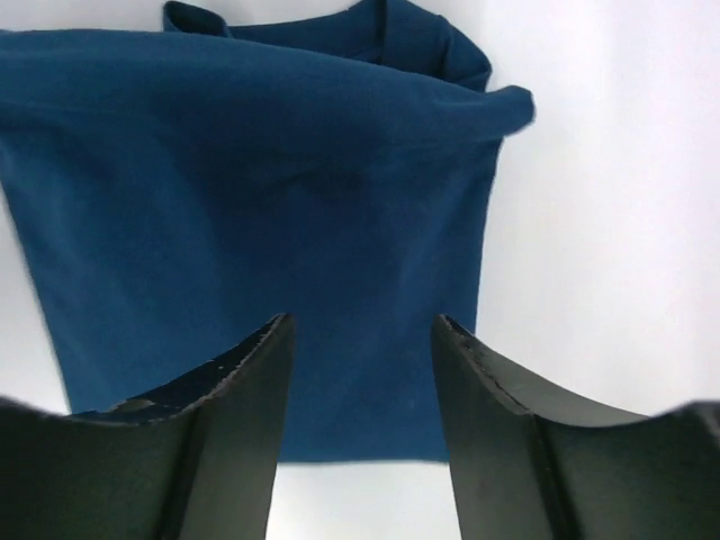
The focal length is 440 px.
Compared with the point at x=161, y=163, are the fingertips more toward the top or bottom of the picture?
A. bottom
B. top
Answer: A.
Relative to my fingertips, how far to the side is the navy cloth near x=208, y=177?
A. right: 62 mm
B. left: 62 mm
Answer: B.
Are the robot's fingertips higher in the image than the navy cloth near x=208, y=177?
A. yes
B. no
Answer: B.
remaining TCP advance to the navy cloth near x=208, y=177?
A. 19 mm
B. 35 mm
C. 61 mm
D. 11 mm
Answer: C.
